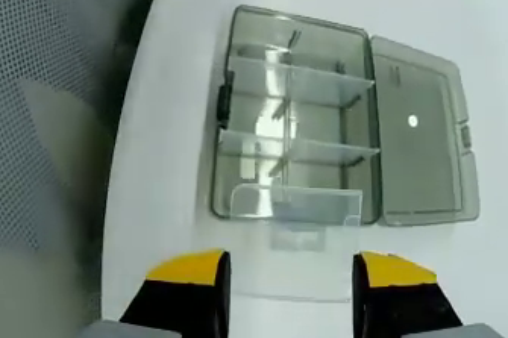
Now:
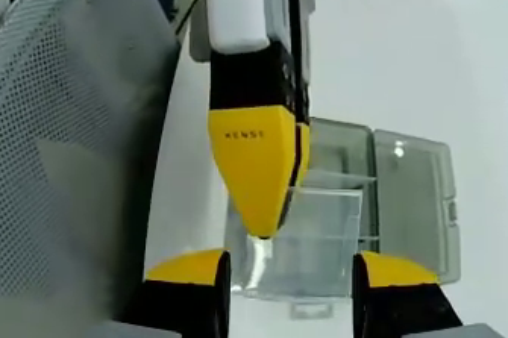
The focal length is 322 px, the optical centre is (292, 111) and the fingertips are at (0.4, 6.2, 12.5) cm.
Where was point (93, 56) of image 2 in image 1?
out of view
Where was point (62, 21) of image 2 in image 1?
out of view
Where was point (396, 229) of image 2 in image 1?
[401, 146]
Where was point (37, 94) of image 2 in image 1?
out of view
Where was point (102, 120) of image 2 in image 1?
[74, 44]
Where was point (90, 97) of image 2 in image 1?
[62, 14]
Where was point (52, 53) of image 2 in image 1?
out of view
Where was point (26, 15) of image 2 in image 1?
out of view
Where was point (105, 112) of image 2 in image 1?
[78, 37]
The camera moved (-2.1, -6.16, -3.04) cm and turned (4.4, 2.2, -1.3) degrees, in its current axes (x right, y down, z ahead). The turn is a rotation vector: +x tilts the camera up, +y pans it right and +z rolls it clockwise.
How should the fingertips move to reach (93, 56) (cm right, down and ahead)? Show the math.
Match in image 1: out of view, so can't triangulate
Depth by eye ~ 21.5 cm
Right of the camera ~ -15.7 cm
Down from the camera ~ -4.3 cm
From the fingertips = (right, down, depth) - fingertips = (-15.7, -4.3, 21.5) - (0.4, 6.2, 12.5) = (-16.1, -10.5, 9.0) cm
Would the fingertips close on that exact spot? no
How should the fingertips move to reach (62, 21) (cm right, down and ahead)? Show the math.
Match in image 1: out of view, so can't triangulate
Depth by eye ~ 18.0 cm
Right of the camera ~ -16.4 cm
Down from the camera ~ -6.4 cm
From the fingertips = (right, down, depth) - fingertips = (-16.4, -6.4, 18.0) - (0.4, 6.2, 12.5) = (-16.8, -12.6, 5.5) cm
Would the fingertips close on that exact spot? no
